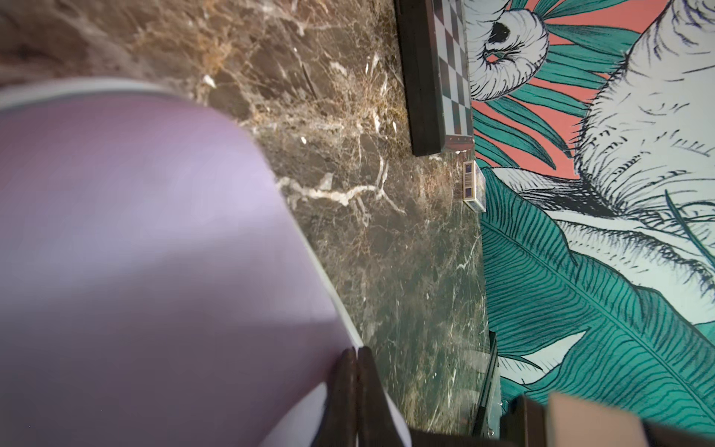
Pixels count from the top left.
nearest to cam (the surface at (471, 195)|the surface at (334, 77))	surface at (334, 77)
proximity winner the surface at (563, 54) vs the surface at (502, 308)	surface at (563, 54)
extra camera distance the surface at (528, 203) compared to the surface at (350, 186) (centimetres)	37
estimated depth of the surface at (576, 266) (centimetres)	49
distance from the surface at (528, 203) to the surface at (563, 54) (centimetres)	27
Euclidean distance the surface at (471, 195) to the surface at (334, 77) (centimetres)	32
